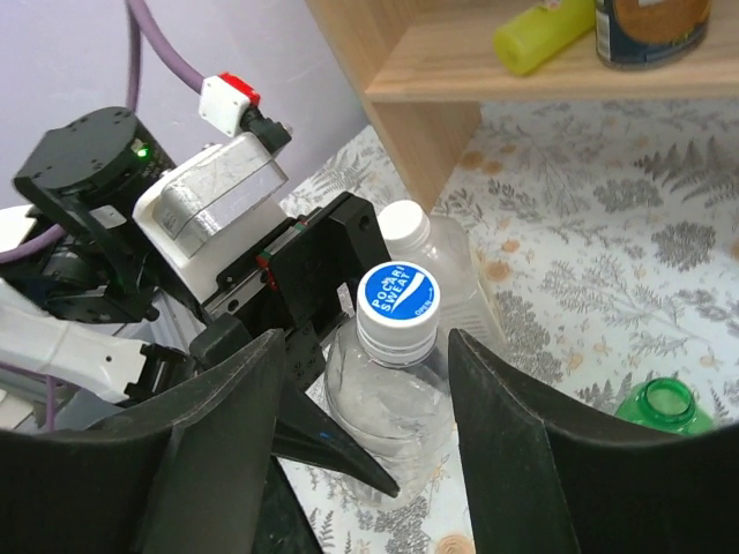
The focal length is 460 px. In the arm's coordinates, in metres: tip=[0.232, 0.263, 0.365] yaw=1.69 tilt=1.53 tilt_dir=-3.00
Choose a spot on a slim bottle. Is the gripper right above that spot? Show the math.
Slim bottle: at (388, 395)
Spot straight below the gripper: (408, 386)
Offset right in the picture: about -0.010 m
Offset up in the picture: about 0.000 m
Picture right, in the arm's axes = (cos(yaw), sin(yaw)) = (cos(1.69), sin(1.69)) = (-0.119, 0.993)
Picture up, in the arm's axes = (-sin(yaw), cos(yaw)) = (-0.993, -0.119)
Move = offset right * picture right + offset up * picture up = -0.010 * (-0.119, 0.993) + 0.000 * (-0.993, -0.119) = (0.001, -0.010) m
Target = tip + move = (0.232, 0.263) + (0.001, -0.010) = (0.233, 0.253) m
Length of the move = sqrt(0.001^2 + (-0.010)^2) = 0.010 m
Lined up (within 0.02 m)? 0.010 < 0.02, so yes
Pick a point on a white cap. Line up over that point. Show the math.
White cap: at (398, 297)
Spot straight below the gripper: (408, 386)
Offset right in the picture: about 0.011 m (measured parallel to the ground, though from here the point appears left of the landing spot)
Offset up in the picture: about 0.017 m
Picture right, in the arm's axes = (cos(yaw), sin(yaw)) = (cos(1.69), sin(1.69)) = (-0.119, 0.993)
Picture up, in the arm's axes = (-sin(yaw), cos(yaw)) = (-0.993, -0.119)
Move = offset right * picture right + offset up * picture up = 0.011 * (-0.119, 0.993) + 0.017 * (-0.993, -0.119) = (-0.018, 0.009) m
Target = tip + move = (0.232, 0.263) + (-0.018, 0.009) = (0.214, 0.272) m
Length of the move = sqrt((-0.018)^2 + 0.009^2) = 0.02012 m
Lined up to begin with (within 0.02 m)? 0.02012 >= 0.02, so no
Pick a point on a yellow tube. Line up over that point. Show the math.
Yellow tube: at (537, 34)
Spot straight below the gripper: (408, 386)
Offset right in the picture: about 0.106 m
Offset up in the picture: about 0.308 m
Picture right, in the arm's axes = (cos(yaw), sin(yaw)) = (cos(1.69), sin(1.69)) = (-0.119, 0.993)
Picture up, in the arm's axes = (-sin(yaw), cos(yaw)) = (-0.993, -0.119)
Move = offset right * picture right + offset up * picture up = 0.106 * (-0.119, 0.993) + 0.308 * (-0.993, -0.119) = (-0.318, 0.069) m
Target = tip + move = (0.232, 0.263) + (-0.318, 0.069) = (-0.086, 0.332) m
Length of the move = sqrt((-0.318)^2 + 0.069^2) = 0.325 m
Lined up to begin with (within 0.02 m)? 0.325 >= 0.02, so no
